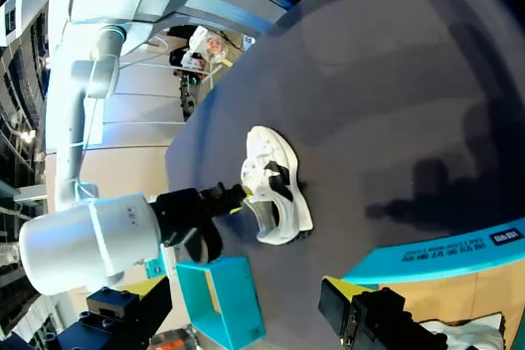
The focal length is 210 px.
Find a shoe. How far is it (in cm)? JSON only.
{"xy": [277, 203], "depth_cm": 42.1}
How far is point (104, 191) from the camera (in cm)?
188.4
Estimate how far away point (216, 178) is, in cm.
76.7
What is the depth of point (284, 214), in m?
0.423
